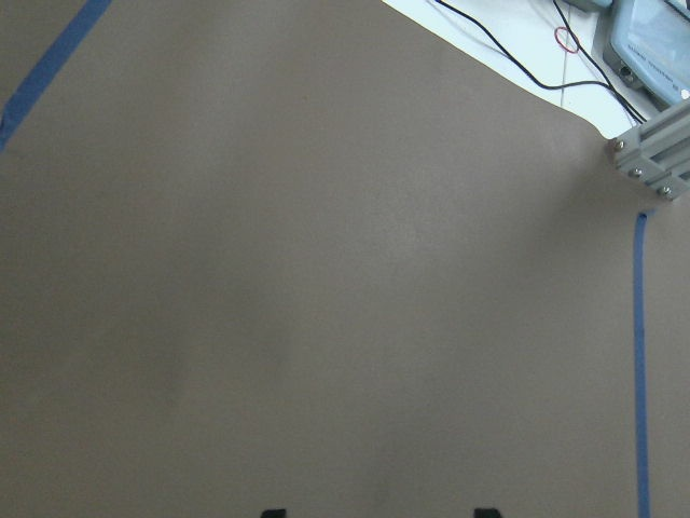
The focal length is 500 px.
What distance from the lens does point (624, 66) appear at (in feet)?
2.12

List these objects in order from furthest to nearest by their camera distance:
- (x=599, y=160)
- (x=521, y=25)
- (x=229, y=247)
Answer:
(x=521, y=25) → (x=599, y=160) → (x=229, y=247)

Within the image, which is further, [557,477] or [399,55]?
[399,55]

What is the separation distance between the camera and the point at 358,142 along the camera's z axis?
0.31 metres

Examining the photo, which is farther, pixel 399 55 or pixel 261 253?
pixel 399 55

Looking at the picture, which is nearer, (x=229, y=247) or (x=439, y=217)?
(x=229, y=247)

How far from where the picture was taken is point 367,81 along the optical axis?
1.084 feet

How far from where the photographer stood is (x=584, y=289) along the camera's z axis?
34.7 centimetres

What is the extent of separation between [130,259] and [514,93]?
0.31 m

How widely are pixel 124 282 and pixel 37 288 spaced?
3.4 cm

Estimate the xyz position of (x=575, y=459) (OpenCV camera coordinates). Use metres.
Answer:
(0.134, 0.115, 0.293)

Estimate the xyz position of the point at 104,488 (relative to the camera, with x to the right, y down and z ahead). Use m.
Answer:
(-0.096, 0.089, 0.198)

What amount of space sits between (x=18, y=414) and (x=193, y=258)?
0.10 m

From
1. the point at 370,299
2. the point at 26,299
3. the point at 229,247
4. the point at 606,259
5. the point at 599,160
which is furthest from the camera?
the point at 599,160

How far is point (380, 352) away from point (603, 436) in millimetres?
157

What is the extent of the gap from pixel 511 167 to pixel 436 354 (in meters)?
0.16

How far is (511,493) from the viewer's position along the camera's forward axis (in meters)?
0.27

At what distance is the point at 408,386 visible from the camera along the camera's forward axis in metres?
0.27

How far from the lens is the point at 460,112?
358 mm

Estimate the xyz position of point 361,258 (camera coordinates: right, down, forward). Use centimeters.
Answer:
(0.9, -0.2, 28.2)

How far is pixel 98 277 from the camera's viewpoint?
8.80 inches

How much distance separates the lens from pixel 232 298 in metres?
0.24

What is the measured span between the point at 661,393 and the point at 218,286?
30.4cm
